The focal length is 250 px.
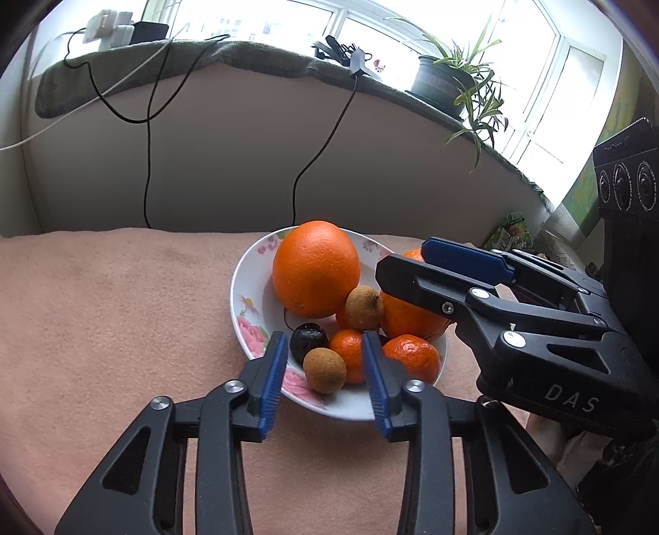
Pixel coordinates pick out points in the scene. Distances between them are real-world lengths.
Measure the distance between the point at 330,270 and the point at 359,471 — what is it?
13.8 centimetres

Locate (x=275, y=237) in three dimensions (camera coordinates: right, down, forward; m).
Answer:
(-0.043, -0.032, 0.214)

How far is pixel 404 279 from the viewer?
0.11 metres

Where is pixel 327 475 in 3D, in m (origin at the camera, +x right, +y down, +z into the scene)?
(0.002, 0.126, 0.121)

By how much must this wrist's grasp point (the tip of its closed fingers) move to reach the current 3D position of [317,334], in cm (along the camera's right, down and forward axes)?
(-0.5, 0.5, 3.2)

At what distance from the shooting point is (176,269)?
192 millimetres

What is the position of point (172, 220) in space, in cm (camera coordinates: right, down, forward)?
(-23.7, -8.4, 33.8)

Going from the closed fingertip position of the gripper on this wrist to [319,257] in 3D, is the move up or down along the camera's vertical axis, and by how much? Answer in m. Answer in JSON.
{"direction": "up", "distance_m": 0.046}

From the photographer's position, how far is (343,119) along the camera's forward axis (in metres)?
0.32

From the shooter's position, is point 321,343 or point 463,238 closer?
point 321,343

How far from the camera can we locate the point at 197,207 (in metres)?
0.34

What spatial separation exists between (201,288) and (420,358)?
0.556 ft

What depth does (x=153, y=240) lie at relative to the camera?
202 mm

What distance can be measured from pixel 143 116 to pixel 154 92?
0.04 m

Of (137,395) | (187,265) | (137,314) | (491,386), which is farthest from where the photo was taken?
(187,265)

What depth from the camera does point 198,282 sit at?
0.629ft

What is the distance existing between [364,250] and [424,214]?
35.7 centimetres

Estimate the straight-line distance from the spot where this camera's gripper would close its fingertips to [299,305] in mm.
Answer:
44

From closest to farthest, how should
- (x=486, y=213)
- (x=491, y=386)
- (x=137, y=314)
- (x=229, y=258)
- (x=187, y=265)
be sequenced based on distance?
(x=491, y=386)
(x=137, y=314)
(x=187, y=265)
(x=229, y=258)
(x=486, y=213)

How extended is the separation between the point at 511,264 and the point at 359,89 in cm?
31.7

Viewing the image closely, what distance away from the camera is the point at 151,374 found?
129 mm

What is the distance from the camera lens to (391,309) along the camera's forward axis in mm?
164

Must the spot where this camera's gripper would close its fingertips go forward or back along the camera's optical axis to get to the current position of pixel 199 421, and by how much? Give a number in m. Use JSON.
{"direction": "back", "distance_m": 0.066}

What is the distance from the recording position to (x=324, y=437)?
0.462 feet

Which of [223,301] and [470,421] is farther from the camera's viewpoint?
[223,301]

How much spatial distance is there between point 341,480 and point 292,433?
0.05 m

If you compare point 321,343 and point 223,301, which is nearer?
point 321,343
